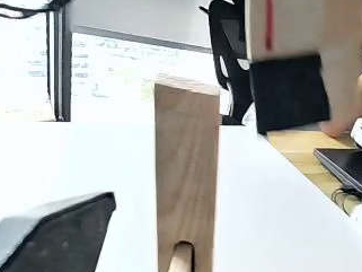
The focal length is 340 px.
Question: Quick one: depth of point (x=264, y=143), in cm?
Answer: 71.2 centimeters.

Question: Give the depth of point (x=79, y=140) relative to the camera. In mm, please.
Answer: 606 millimeters.

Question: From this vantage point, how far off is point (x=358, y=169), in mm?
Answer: 641 millimeters.

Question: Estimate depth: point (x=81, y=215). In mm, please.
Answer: 87 millimeters.

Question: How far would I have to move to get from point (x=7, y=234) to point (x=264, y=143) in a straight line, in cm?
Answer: 67.3 centimeters.

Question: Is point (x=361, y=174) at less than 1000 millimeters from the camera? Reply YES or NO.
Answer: YES.

